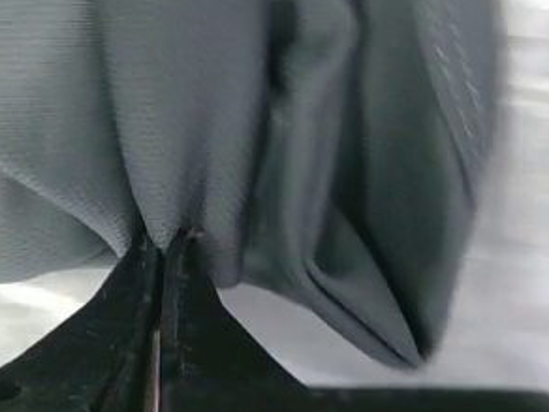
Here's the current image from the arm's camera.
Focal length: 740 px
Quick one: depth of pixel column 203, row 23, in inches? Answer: About 5.1 inches from the camera.
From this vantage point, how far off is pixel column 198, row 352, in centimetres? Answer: About 8.9 centimetres.
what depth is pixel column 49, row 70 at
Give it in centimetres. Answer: It's 13.6 centimetres away.
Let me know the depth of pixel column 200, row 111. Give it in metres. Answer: Pixel column 200, row 111 sits about 0.134 metres away.
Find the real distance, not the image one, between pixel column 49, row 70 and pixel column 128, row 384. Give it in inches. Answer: Roughly 3.1 inches.
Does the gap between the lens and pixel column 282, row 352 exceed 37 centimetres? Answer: No
